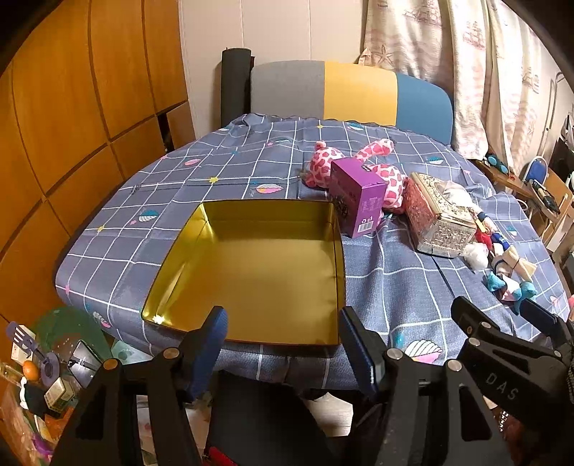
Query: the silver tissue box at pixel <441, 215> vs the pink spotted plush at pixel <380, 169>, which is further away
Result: The pink spotted plush
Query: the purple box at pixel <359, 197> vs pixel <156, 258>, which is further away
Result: Pixel <156, 258>
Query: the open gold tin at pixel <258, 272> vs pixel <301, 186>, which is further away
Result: Pixel <301, 186>
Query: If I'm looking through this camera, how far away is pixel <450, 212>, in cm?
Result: 31.4 centimeters
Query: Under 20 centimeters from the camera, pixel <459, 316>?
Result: Yes
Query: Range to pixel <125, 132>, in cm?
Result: 70.8 centimeters
